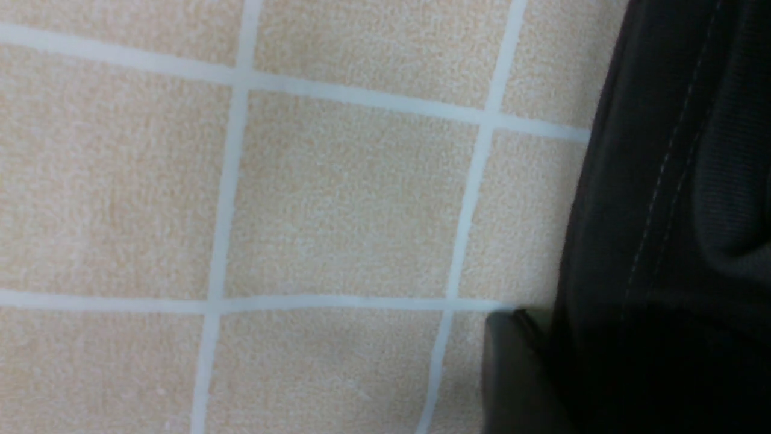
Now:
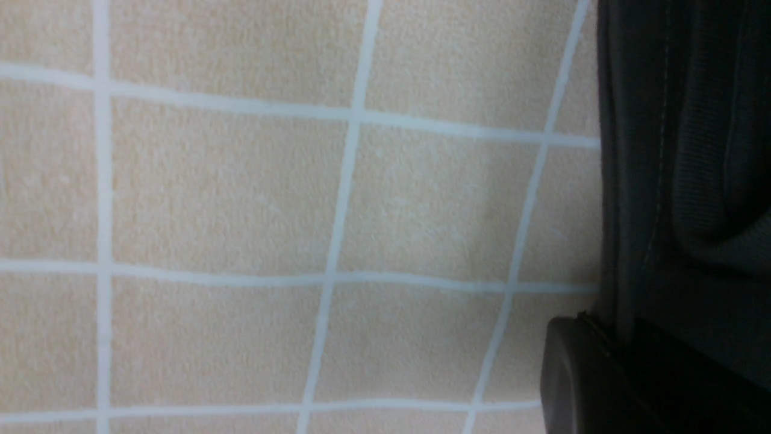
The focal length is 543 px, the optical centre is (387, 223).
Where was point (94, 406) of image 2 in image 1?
out of view
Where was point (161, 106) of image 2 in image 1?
[262, 315]
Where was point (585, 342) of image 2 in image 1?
on the gripper
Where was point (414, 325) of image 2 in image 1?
out of view
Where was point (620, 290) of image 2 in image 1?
moved
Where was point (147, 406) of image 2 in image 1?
out of view
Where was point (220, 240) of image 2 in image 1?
out of view
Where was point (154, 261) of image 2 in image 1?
out of view
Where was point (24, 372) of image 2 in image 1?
out of view
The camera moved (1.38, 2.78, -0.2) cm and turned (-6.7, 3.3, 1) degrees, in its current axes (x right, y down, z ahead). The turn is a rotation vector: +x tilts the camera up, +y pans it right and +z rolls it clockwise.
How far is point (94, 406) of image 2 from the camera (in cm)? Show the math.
Same point in image 1: out of view, so can't triangulate
Depth ≈ 12.5 cm
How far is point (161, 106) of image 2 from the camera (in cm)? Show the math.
Same point in image 1: (262, 315)
Lens distortion: small
With the camera's turn undone = (262, 315) rotated by (6.7, -3.3, -1) degrees = (232, 254)
Shift in y = 254 - 106 = 148 px
Pixels from centre = 254 - 223 = 31 px
Depth = (focal length · move down - pixels from centre · move ahead) / shift = (543 · 2.78 - 31 · (-0.2)) / 148 = (1509.54 - (-6.2)) / 148 = 1515.74 / 148 = 10.2 cm
